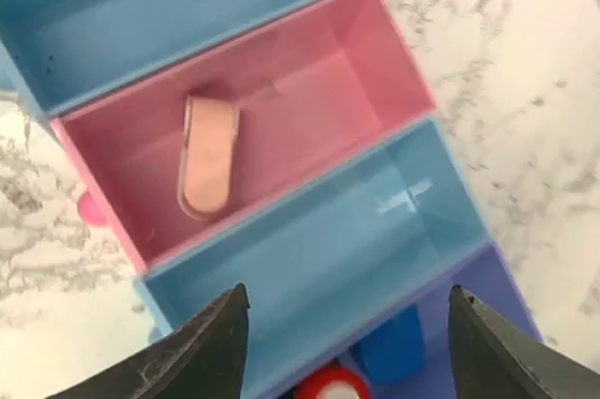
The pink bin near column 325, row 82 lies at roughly 35 cm from the camera.
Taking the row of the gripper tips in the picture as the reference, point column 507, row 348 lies below it.
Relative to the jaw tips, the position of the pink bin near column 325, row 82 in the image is higher.
